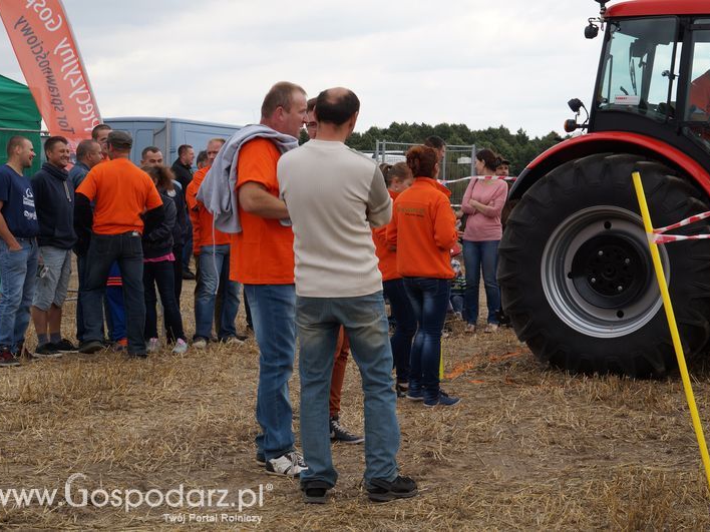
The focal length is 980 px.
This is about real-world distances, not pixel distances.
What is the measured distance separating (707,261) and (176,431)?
3408 mm

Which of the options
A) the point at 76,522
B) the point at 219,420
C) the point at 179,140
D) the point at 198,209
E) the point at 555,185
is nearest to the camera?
the point at 76,522

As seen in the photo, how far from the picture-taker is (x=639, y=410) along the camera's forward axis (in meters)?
5.69

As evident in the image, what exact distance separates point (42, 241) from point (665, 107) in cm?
485

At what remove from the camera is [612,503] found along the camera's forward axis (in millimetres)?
3910

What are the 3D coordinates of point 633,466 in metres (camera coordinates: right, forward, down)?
(1.30, 4.57, 0.94)

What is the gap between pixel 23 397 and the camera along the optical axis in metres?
6.15

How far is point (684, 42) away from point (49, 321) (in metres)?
5.36

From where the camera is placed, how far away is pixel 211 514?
13.4 ft

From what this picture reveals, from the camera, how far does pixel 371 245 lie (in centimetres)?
418

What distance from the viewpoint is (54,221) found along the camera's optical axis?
7.83m

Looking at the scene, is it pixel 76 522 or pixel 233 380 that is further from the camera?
pixel 233 380

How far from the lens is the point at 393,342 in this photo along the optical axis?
629 cm

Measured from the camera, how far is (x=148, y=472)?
4631 millimetres

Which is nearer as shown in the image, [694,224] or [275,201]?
[275,201]

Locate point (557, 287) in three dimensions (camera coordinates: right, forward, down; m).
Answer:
(1.42, 6.89, 0.15)

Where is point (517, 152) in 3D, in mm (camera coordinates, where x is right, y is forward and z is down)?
(3645, 21940, -2535)

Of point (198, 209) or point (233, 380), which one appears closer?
point (233, 380)

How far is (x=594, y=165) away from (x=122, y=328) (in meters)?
4.14

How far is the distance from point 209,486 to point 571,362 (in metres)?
3.08

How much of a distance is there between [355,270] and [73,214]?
4481mm

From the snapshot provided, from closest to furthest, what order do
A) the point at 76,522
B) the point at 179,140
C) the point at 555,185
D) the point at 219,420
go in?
the point at 76,522 → the point at 219,420 → the point at 555,185 → the point at 179,140

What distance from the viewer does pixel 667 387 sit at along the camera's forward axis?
20.3ft
